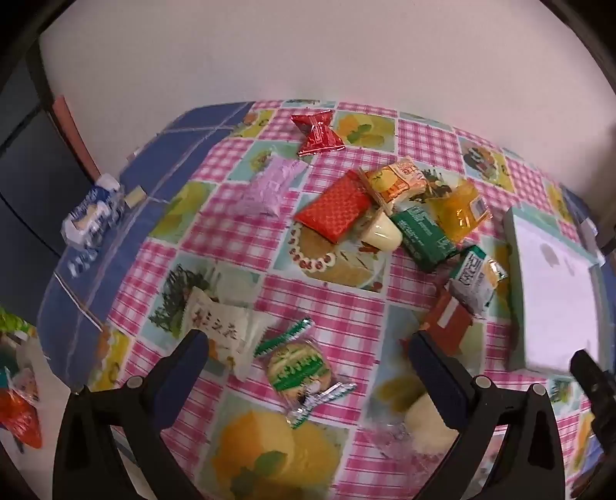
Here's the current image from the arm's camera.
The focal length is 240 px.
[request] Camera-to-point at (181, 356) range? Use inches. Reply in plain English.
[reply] Seen from the camera, the point at (181, 356) lies at a depth of 3.1 inches.
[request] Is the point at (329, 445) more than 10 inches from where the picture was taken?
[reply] No
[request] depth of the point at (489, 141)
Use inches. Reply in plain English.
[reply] The point at (489, 141) lies at roughly 14.1 inches from the camera.
